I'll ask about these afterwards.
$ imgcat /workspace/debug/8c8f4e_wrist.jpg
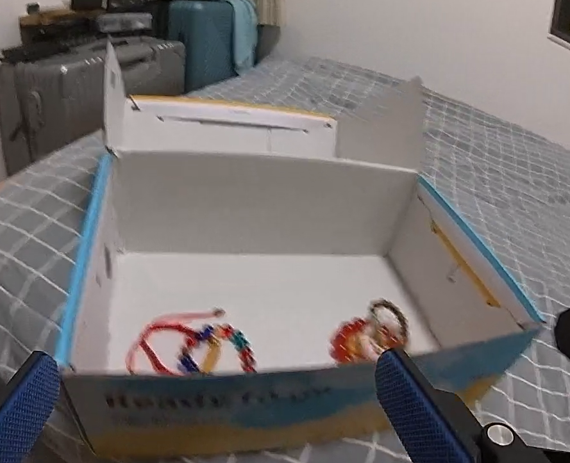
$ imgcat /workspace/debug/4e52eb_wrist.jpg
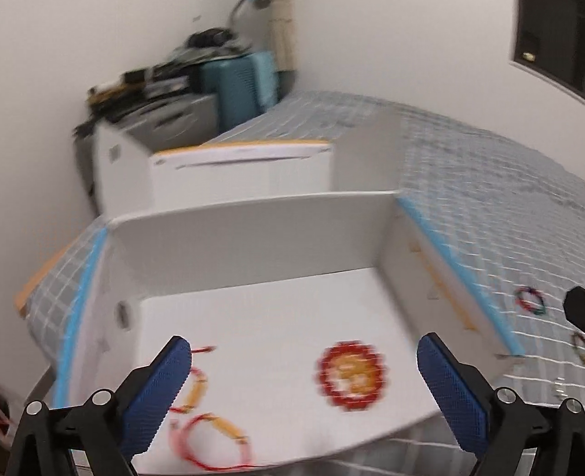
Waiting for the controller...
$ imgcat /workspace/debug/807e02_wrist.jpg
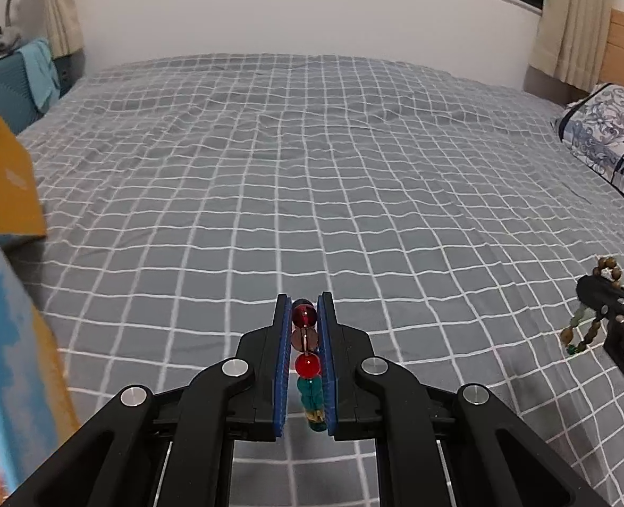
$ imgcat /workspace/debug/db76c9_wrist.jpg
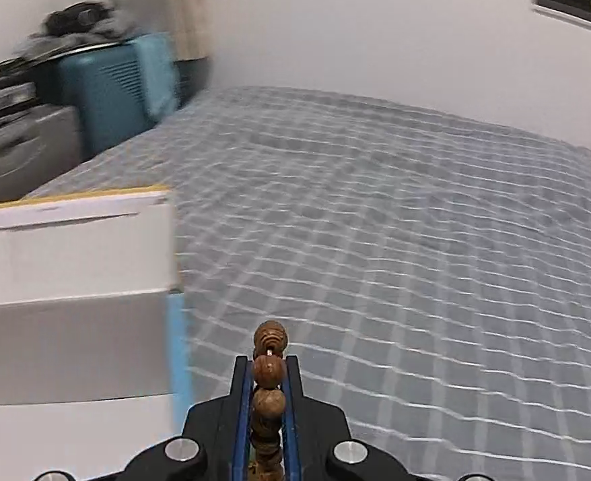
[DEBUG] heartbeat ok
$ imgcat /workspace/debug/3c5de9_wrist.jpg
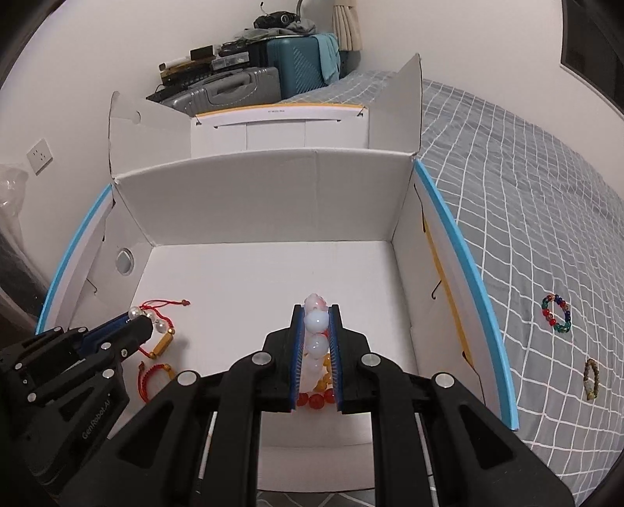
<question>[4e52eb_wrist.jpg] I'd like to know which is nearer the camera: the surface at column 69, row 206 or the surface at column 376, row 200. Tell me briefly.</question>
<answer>The surface at column 376, row 200.</answer>
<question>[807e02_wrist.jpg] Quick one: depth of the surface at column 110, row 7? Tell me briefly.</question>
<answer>About 0.722 m.</answer>
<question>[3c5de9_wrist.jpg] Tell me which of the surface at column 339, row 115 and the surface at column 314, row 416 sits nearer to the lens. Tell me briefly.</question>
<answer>The surface at column 314, row 416.</answer>
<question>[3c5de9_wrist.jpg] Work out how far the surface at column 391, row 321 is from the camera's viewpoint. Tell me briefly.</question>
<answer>The depth is 0.226 m.</answer>
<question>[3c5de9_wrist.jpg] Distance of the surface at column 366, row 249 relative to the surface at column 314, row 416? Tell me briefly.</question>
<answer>Best guess: 0.189 m.</answer>
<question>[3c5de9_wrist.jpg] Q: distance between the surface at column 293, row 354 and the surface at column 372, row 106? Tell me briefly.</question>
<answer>My estimate is 0.423 m.</answer>
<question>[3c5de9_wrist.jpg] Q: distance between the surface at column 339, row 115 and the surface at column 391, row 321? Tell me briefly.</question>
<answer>0.358 m</answer>
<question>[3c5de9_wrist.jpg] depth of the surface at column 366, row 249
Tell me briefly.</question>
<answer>Maybe 0.280 m.</answer>
